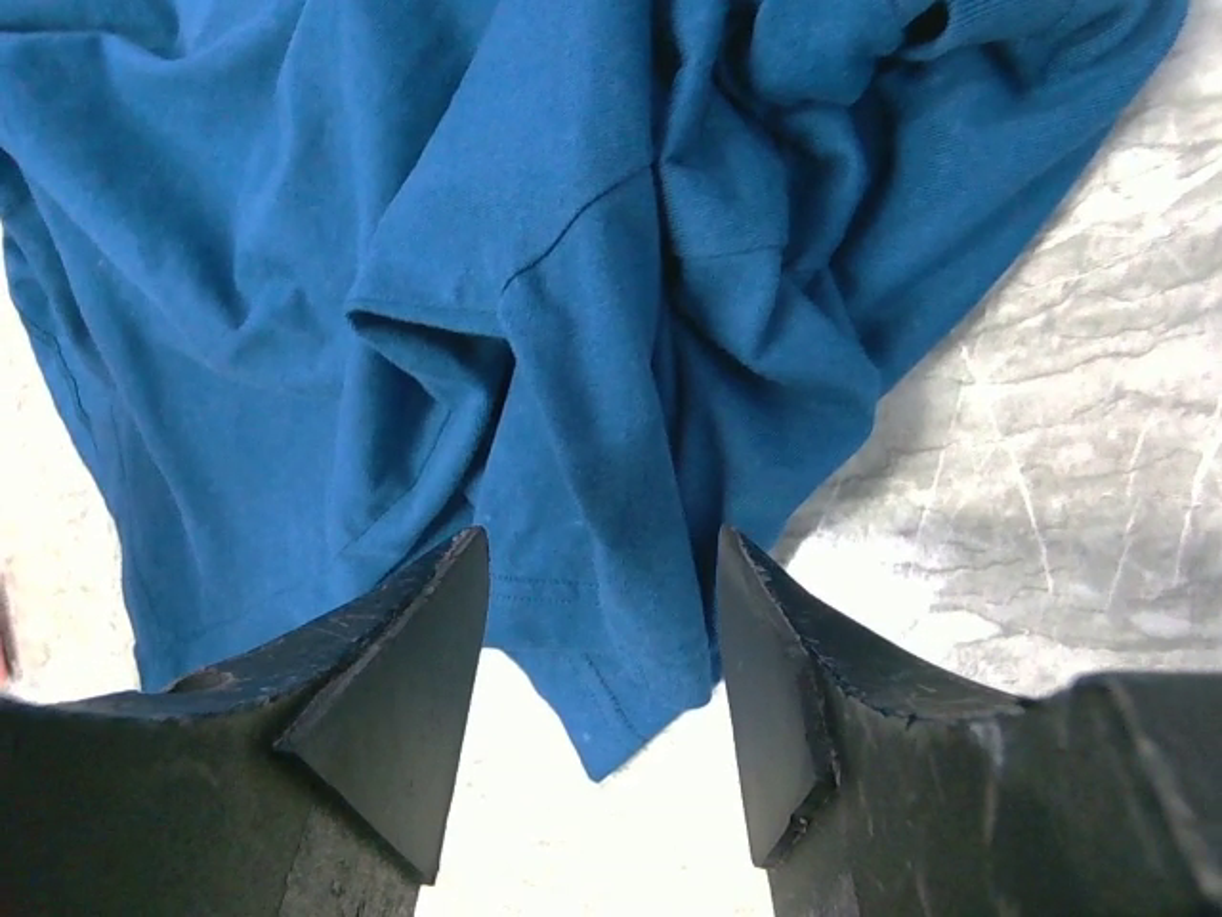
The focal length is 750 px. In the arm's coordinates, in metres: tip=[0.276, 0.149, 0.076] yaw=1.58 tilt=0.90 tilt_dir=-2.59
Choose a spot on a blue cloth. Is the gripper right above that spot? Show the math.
Blue cloth: at (375, 276)
Where the gripper would land: (656, 526)
Gap right in the image ≈ -0.063 m
Gap up in the image ≈ 0.057 m
Image right, in the arm's axes = (cos(yaw), sin(yaw)) = (cos(1.58), sin(1.58)) = (-0.009, 1.000)
Image up, in the arm's axes = (-sin(yaw), cos(yaw)) = (-1.000, -0.009)
Move = gap right × image right + gap up × image up = -0.063 × (-0.009, 1.000) + 0.057 × (-1.000, -0.009) = (-0.056, -0.064) m
Target = tip + move = (0.276, 0.149) + (-0.056, -0.064) = (0.220, 0.085) m
Distance to move = √((-0.056)² + (-0.064)²) = 0.085 m
Lined up (within 0.02 m)? 0.085 ≥ 0.02, so no
